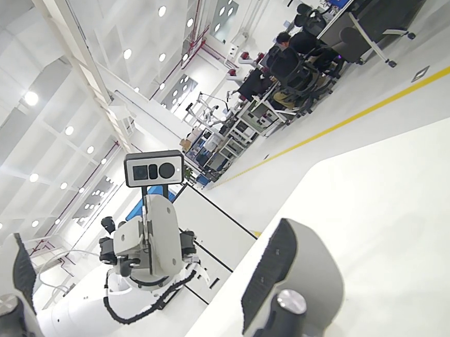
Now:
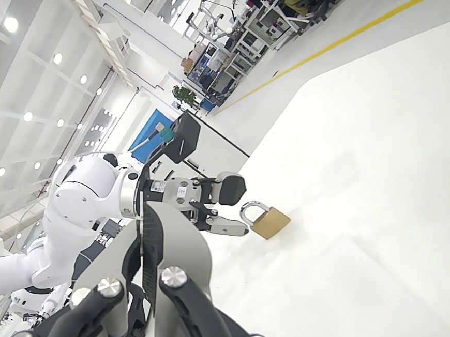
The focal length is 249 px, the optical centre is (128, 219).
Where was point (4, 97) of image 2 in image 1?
[14, 158]
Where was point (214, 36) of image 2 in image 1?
[210, 123]
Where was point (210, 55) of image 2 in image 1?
[206, 137]
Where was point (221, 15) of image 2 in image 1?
[216, 106]
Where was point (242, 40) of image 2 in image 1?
[235, 127]
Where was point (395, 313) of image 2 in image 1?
out of view
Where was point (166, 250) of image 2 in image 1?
moved
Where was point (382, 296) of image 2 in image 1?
out of view
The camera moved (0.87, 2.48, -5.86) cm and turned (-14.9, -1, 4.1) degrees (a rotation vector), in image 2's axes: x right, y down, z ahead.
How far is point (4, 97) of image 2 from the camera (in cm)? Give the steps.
In image 1: (14, 158)
Lens distortion: small
With the camera's turn undone = (14, 158) rotated by (14.9, 1, -4.1) degrees = (1, 93)
Shift in y = 93 - 97 = -4 px, too small to triangulate
Depth by eye ≈ 391.8 cm
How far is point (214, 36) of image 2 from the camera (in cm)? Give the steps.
In image 1: (210, 123)
Lens distortion: too large to triangulate
Depth by eye ≈ 504.5 cm
